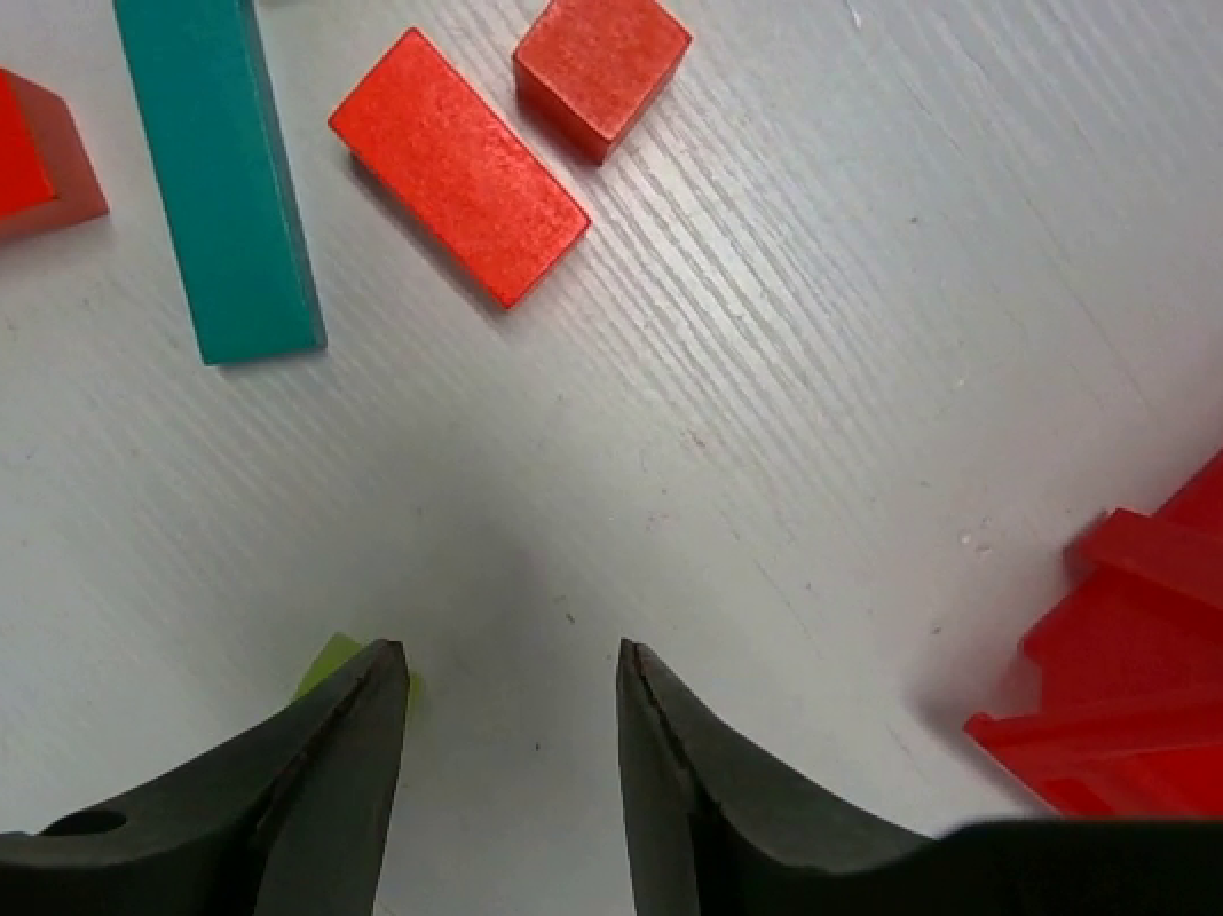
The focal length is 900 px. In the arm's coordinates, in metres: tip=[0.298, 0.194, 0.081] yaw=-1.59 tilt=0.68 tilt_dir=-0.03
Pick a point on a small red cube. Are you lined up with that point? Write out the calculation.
Small red cube: at (596, 58)
Spot straight below the gripper: (519, 570)
Error right in the image ≈ 0.015 m
Error up in the image ≈ 0.106 m
Image right, in the arm's axes = (cos(yaw), sin(yaw)) = (cos(-1.59), sin(-1.59)) = (-0.019, -1.000)
Image up, in the arm's axes = (-sin(yaw), cos(yaw)) = (1.000, -0.019)
Move = error right * image right + error up * image up = 0.015 * (-0.019, -1.000) + 0.106 * (1.000, -0.019) = (0.106, -0.017) m
Goal = tip + move = (0.298, 0.194) + (0.106, -0.017) = (0.404, 0.177) m
Distance to move = sqrt(0.106^2 + (-0.017)^2) = 0.107 m
Lined up (within 0.02 m)? 0.107 >= 0.02, so no
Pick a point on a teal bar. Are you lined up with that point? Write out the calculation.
Teal bar: at (193, 51)
Spot straight below the gripper: (519, 570)
Error right in the image ≈ -0.066 m
Error up in the image ≈ 0.111 m
Image right, in the arm's axes = (cos(yaw), sin(yaw)) = (cos(-1.59), sin(-1.59)) = (-0.019, -1.000)
Image up, in the arm's axes = (-sin(yaw), cos(yaw)) = (1.000, -0.019)
Move = error right * image right + error up * image up = -0.066 * (-0.019, -1.000) + 0.111 * (1.000, -0.019) = (0.112, 0.064) m
Goal = tip + move = (0.298, 0.194) + (0.112, 0.064) = (0.410, 0.258) m
Distance to move = sqrt(0.112^2 + 0.064^2) = 0.129 m
Lined up (within 0.02 m)? 0.129 >= 0.02, so no
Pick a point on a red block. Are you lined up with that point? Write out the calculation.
Red block: at (422, 131)
Spot straight below the gripper: (519, 570)
Error right in the image ≈ -0.019 m
Error up in the image ≈ 0.094 m
Image right, in the arm's axes = (cos(yaw), sin(yaw)) = (cos(-1.59), sin(-1.59)) = (-0.019, -1.000)
Image up, in the arm's axes = (-sin(yaw), cos(yaw)) = (1.000, -0.019)
Move = error right * image right + error up * image up = -0.019 * (-0.019, -1.000) + 0.094 * (1.000, -0.019) = (0.094, 0.017) m
Goal = tip + move = (0.298, 0.194) + (0.094, 0.017) = (0.392, 0.211) m
Distance to move = sqrt(0.094^2 + 0.017^2) = 0.096 m
Lined up (within 0.02 m)? 0.096 >= 0.02, so no
